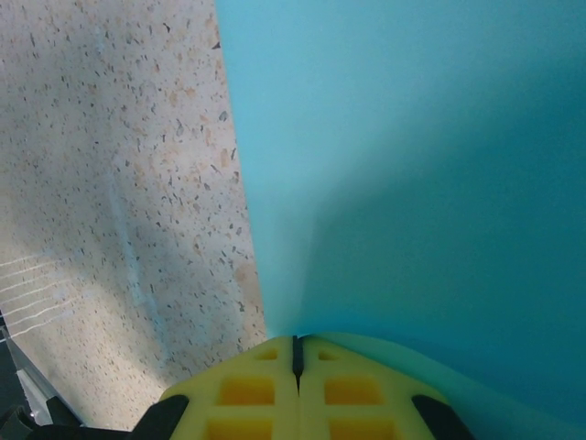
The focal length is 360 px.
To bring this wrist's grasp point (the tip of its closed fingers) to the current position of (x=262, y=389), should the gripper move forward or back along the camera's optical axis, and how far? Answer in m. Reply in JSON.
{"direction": "back", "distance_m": 0.022}

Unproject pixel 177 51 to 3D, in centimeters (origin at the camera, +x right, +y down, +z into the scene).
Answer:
(-3.3, -4.8, 10.0)

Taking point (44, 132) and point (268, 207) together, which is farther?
point (44, 132)

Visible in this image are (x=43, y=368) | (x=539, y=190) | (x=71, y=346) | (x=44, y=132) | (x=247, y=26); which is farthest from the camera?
(x=43, y=368)

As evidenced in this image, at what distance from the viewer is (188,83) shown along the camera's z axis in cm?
10.0

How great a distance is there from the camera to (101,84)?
0.132m

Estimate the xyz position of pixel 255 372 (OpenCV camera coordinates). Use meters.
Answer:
(-0.008, 0.030, 0.071)

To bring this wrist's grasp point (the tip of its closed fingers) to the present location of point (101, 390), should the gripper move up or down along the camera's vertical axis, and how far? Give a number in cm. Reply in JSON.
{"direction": "down", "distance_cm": 8.8}

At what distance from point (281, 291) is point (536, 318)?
0.197 ft

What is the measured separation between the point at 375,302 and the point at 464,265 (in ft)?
0.075

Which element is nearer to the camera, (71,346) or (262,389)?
(262,389)

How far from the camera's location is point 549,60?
0.168 feet

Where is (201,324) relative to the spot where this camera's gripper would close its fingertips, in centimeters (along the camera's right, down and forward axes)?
(-3.6, 0.3, 4.2)

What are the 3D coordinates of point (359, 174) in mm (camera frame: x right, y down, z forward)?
(14, -10, 77)

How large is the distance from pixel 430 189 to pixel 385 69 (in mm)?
24

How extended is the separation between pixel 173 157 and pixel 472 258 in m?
0.091

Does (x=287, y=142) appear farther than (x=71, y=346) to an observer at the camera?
No

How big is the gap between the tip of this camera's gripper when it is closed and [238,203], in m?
0.045

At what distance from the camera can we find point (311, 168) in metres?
0.083

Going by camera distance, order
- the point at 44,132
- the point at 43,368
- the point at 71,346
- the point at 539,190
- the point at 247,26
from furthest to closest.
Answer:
the point at 43,368 > the point at 71,346 > the point at 44,132 > the point at 247,26 > the point at 539,190

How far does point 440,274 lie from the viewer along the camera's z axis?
72 mm

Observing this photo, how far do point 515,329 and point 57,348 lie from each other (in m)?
0.368

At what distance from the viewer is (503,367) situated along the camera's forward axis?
6.8cm

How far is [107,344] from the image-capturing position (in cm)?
21.8

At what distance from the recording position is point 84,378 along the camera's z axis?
281 mm

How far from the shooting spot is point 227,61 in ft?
0.290

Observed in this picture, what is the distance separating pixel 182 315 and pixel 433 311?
10.2 cm
